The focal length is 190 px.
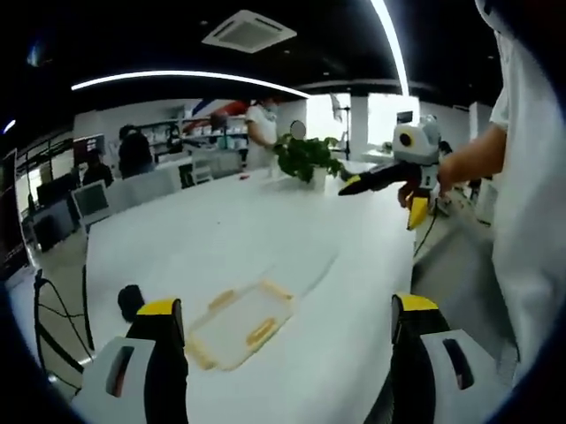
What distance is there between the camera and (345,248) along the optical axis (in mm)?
468

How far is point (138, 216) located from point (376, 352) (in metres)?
0.96

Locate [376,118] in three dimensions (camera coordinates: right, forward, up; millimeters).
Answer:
(2470, 4338, 2627)

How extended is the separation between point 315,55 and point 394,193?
375.8cm

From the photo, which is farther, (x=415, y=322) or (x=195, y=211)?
(x=195, y=211)

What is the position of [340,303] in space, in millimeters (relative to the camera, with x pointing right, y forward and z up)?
(95, 304, -165)

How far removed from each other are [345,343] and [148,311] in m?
0.27

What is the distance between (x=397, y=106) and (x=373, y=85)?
898mm

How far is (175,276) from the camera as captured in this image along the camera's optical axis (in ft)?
1.17

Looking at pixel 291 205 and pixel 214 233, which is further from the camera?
pixel 291 205

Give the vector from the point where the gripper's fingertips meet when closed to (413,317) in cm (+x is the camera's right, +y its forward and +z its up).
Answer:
(6.7, -5.6, -0.3)

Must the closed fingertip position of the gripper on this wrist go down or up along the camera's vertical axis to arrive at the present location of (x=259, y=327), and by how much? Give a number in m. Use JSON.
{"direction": "down", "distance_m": 0.114}

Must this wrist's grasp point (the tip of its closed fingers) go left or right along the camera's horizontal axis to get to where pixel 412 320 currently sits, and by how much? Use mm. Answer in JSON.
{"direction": "right", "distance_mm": 65}

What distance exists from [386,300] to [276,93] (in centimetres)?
645.9

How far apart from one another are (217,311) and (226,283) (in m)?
0.07

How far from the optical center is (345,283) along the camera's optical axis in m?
0.35

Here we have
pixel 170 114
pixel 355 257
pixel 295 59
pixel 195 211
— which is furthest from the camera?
pixel 170 114

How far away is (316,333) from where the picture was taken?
24.9 centimetres

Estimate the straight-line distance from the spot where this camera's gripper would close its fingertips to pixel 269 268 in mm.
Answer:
289

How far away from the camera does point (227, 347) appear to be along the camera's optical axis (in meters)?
0.22

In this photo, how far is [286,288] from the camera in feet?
1.14

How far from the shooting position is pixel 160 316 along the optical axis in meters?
0.07

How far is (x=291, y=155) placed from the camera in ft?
3.00

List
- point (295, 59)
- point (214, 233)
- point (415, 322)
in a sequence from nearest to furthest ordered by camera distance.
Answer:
1. point (415, 322)
2. point (214, 233)
3. point (295, 59)

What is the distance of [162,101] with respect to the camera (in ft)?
11.13

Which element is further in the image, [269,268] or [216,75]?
[216,75]

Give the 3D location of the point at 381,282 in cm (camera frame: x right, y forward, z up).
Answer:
(19.9, 34.3, -14.7)
